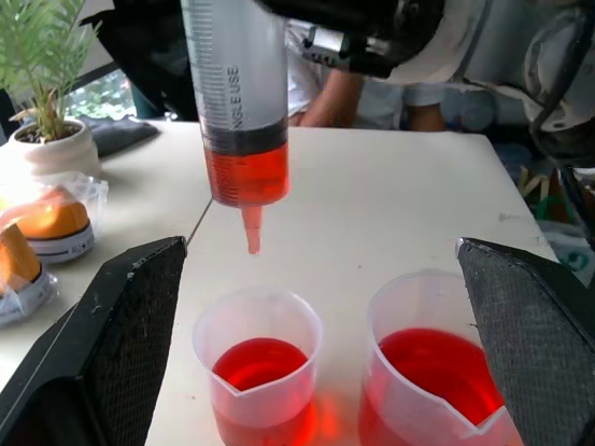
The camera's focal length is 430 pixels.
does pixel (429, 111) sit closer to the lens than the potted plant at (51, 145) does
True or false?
false
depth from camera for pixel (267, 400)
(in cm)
about 23.0 centimetres
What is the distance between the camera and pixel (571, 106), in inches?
about 9.6 inches
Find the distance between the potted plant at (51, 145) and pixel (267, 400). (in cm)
about 42.6 centimetres
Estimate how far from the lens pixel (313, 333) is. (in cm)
about 25.7 centimetres
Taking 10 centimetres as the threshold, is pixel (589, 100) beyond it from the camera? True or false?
true
